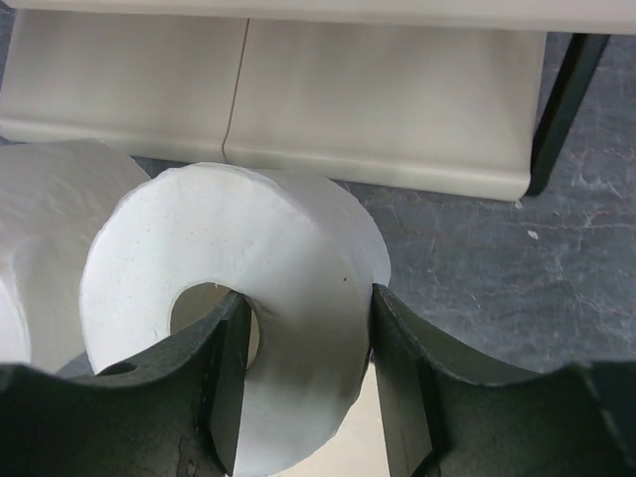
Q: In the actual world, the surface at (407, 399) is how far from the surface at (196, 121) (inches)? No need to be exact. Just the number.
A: 11
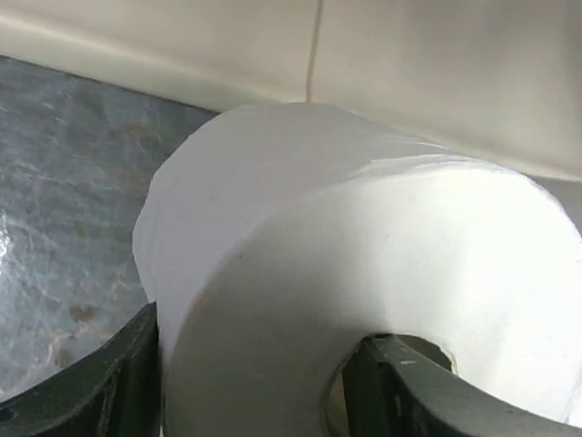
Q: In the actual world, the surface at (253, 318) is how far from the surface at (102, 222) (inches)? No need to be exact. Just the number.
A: 8
